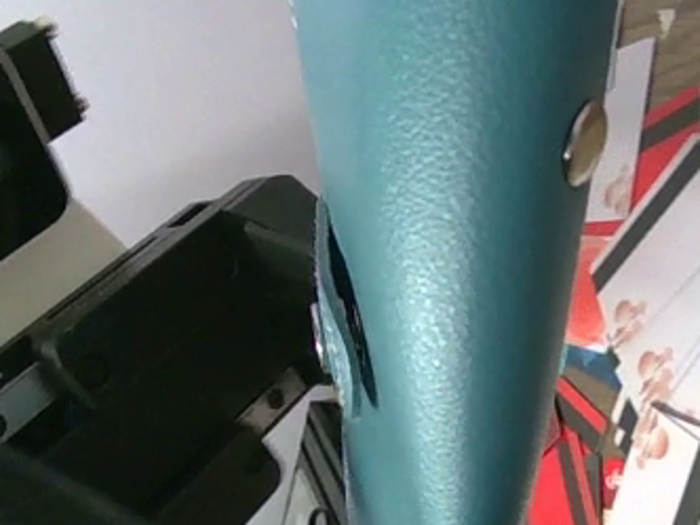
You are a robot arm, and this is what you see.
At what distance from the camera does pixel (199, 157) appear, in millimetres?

740 millimetres

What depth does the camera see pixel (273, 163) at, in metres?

0.758 metres

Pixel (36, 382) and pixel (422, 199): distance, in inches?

5.6 inches

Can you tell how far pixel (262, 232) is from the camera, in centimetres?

19.2 centimetres

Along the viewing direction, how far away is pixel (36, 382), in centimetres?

18.3 centimetres

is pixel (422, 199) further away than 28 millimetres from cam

yes

